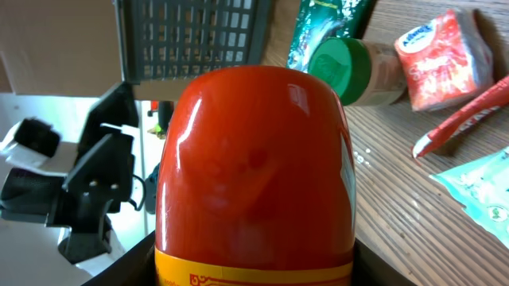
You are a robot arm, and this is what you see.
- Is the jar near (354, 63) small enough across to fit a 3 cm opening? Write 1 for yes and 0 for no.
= 0
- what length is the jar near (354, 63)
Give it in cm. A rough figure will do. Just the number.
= 9
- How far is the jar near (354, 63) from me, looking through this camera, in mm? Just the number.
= 226
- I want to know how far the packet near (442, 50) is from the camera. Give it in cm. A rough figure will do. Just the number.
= 21
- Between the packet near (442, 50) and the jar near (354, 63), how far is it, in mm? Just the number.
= 68
